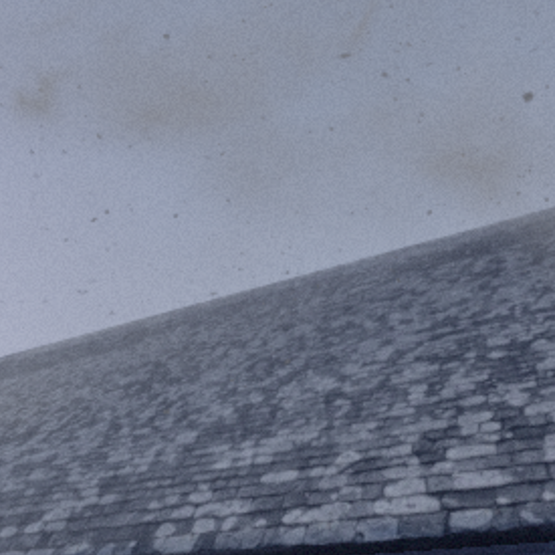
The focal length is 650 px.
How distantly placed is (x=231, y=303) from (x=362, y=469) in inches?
340

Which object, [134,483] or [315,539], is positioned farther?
[134,483]

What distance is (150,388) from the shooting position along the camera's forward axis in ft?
43.0

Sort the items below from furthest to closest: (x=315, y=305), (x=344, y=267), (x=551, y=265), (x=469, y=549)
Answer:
(x=344, y=267) → (x=315, y=305) → (x=551, y=265) → (x=469, y=549)

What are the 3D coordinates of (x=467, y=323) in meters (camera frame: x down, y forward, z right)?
(0.85, 10.85, 3.09)

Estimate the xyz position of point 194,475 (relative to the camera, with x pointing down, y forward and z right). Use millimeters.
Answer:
(3044, 9422, -1268)

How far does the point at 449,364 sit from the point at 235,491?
3.77 metres

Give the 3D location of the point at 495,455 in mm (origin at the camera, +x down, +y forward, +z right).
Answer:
(2165, 7660, 2588)

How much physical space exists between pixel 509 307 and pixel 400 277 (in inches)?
131

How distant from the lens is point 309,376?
11.1 meters

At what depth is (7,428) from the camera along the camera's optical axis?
14.0m

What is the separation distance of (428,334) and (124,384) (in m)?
6.76

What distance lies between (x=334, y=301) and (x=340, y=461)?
579 centimetres

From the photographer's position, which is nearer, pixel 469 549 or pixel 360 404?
pixel 469 549

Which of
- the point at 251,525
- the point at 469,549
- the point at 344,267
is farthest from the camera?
the point at 344,267

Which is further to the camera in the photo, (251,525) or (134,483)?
(134,483)

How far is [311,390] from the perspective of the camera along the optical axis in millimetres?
10578

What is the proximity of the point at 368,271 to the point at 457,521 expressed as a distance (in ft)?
28.3

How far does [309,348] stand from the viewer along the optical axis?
12102 mm

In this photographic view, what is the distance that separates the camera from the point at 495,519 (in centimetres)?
668

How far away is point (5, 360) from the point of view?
19.0 metres

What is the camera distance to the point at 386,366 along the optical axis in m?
10.5

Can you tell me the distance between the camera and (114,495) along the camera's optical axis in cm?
966
